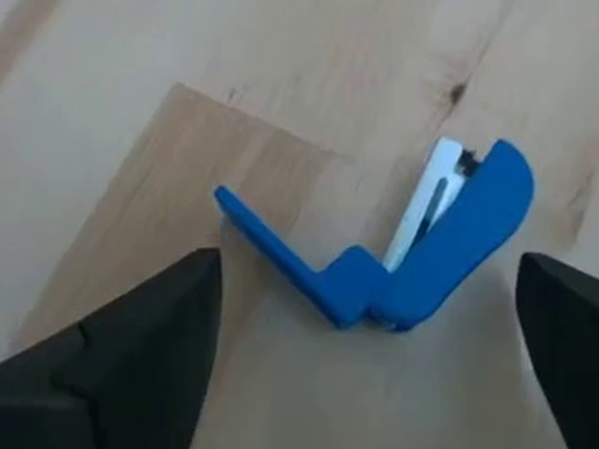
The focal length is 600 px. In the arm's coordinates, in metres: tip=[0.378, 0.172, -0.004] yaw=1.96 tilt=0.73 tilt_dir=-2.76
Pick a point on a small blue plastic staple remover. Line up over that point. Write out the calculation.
Small blue plastic staple remover: at (398, 250)
Going straight down, the gripper lands at: (373, 275)
Error right in the image ~ 0.005 m
Error up in the image ~ 0.003 m
Image right, in the arm's axes = (cos(yaw), sin(yaw)) = (cos(1.96), sin(1.96)) = (-0.379, 0.925)
Image up, in the arm's axes = (-sin(yaw), cos(yaw)) = (-0.925, -0.379)
Move = error right * image right + error up * image up = 0.005 * (-0.379, 0.925) + 0.003 * (-0.925, -0.379) = (-0.005, 0.003) m
Target = tip + move = (0.378, 0.172) + (-0.005, 0.003) = (0.373, 0.175) m
Distance to move = sqrt((-0.005)**2 + 0.003**2) = 0.006 m
Already lined up (within 0.02 m)? 0.006 < 0.02, so yes
